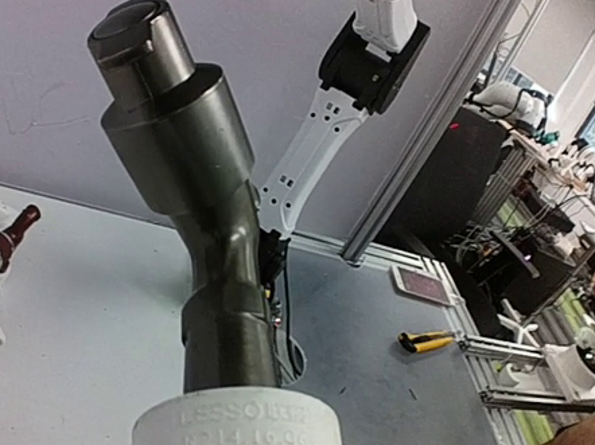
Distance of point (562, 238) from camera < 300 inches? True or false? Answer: True
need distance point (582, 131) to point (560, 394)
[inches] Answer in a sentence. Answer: The direct distance between point (582, 131) and point (560, 394) works out to 214.9 inches.
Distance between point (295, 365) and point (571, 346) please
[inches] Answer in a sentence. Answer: In the real scene, point (295, 365) and point (571, 346) are separated by 26.0 inches, point to point.
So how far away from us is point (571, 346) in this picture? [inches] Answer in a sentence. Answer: The scene depth at point (571, 346) is 34.1 inches.
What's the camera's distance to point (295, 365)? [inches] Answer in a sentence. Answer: The camera's distance to point (295, 365) comes out to 24.6 inches.
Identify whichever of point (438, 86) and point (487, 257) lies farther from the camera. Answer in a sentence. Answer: Between point (487, 257) and point (438, 86), the one that lies farther from the camera is point (487, 257).
